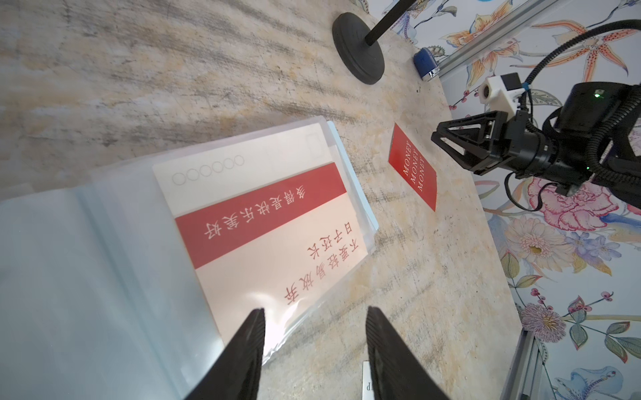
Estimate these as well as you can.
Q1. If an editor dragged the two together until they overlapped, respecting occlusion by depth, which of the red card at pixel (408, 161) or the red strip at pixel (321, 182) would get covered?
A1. the red card

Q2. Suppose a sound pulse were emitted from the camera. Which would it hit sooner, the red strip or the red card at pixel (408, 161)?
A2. the red strip

